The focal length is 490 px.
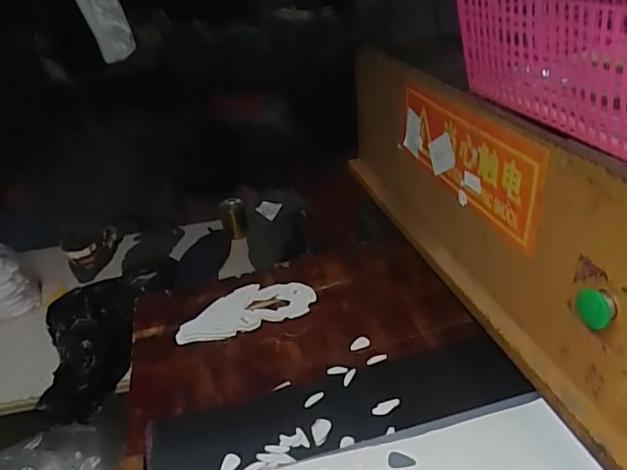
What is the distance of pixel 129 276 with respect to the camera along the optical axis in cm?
114.0

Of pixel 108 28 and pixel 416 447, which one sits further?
pixel 108 28

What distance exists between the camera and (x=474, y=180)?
647mm

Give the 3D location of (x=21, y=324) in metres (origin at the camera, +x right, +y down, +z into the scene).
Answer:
(-0.682, 0.210, 1.158)

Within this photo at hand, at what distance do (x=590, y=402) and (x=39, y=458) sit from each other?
122.0 cm

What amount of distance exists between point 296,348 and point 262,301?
132 millimetres

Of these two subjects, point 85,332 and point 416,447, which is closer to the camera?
point 416,447

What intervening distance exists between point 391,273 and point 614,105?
0.530 metres

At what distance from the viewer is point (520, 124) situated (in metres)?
0.533

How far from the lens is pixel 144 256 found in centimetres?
133.2

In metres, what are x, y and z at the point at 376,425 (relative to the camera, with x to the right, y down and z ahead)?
(0.083, 0.251, 0.650)

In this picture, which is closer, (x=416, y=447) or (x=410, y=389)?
(x=416, y=447)

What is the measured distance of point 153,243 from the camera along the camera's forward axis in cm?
137.6

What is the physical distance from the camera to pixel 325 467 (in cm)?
57.6

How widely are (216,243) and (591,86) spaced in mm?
1024

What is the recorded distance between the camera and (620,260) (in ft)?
1.468

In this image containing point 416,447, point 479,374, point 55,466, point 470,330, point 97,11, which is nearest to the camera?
point 416,447

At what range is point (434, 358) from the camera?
0.730 metres

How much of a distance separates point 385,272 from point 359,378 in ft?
0.902

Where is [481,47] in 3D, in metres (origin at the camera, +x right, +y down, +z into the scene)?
(0.203, -0.226, 0.598)

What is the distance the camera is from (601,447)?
1.644ft

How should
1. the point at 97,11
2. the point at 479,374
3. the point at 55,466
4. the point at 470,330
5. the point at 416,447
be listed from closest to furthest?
the point at 416,447, the point at 479,374, the point at 470,330, the point at 97,11, the point at 55,466

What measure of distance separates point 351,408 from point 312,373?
0.096m
